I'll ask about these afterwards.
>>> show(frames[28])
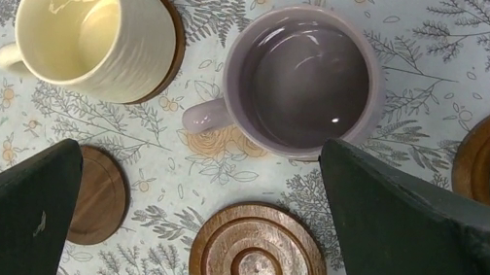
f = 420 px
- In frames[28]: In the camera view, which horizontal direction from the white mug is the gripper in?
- Right.
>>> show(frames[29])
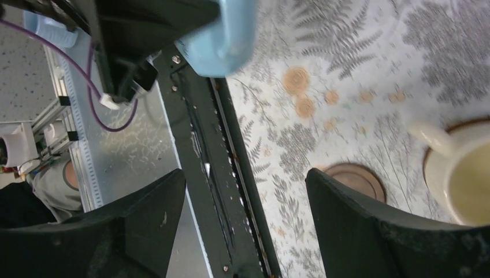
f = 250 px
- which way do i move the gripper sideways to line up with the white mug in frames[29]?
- Right.
